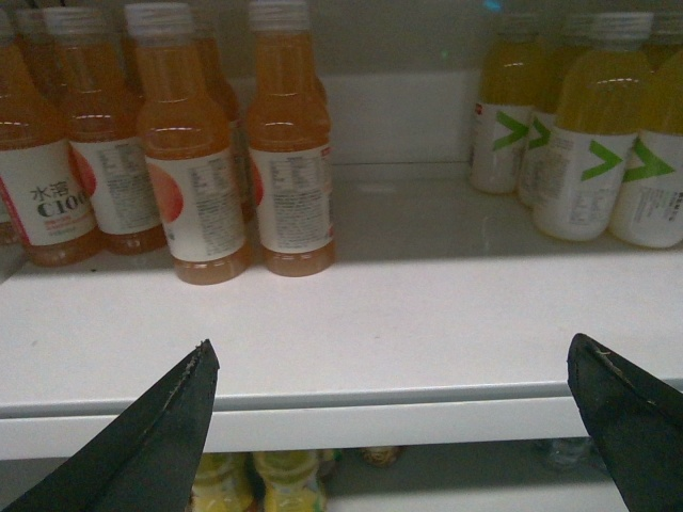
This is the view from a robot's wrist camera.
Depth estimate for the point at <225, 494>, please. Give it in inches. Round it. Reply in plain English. Close to 16 inches.
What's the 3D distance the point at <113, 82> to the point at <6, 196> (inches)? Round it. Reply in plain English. Roughly 5 inches in a straight line.
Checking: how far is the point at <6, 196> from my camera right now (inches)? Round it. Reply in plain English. Looks like 13 inches.
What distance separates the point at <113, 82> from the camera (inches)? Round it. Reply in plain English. It's about 13 inches away.
